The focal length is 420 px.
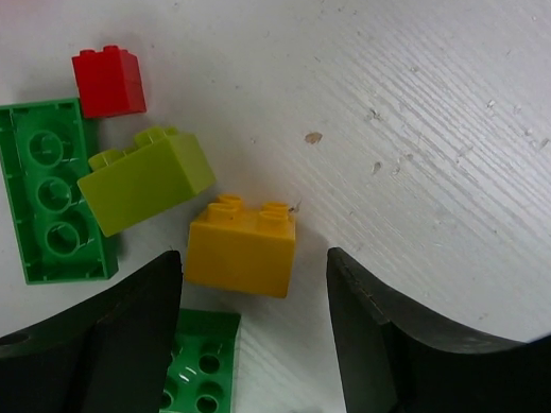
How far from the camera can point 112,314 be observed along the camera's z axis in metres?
0.088

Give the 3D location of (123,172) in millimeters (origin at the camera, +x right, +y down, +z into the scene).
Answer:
(-44, -10, 121)

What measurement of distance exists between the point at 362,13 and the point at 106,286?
0.447 ft

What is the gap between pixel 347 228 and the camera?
153 millimetres

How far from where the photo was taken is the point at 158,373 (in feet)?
0.383

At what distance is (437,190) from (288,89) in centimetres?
6.4

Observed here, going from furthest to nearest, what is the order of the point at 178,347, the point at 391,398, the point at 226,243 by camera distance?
the point at 178,347, the point at 226,243, the point at 391,398

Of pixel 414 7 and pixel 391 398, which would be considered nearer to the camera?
pixel 391 398

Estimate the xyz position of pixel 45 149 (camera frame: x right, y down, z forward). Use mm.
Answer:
(-81, -20, 144)

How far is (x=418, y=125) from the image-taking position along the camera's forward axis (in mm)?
145

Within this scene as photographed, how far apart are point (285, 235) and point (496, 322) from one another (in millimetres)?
94

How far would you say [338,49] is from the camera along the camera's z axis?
0.461ft

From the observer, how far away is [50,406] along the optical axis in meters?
0.060

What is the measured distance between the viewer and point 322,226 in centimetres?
15.4

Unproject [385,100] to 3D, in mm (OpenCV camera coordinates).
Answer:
(38, -36, 144)

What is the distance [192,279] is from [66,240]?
0.057m

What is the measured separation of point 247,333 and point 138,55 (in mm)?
110

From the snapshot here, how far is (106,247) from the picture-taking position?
0.148m

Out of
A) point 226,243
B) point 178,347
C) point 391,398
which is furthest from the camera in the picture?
point 178,347

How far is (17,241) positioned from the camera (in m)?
0.145

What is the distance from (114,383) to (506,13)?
156 mm

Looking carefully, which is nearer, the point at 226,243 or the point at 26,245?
the point at 226,243

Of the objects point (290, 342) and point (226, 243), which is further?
point (290, 342)
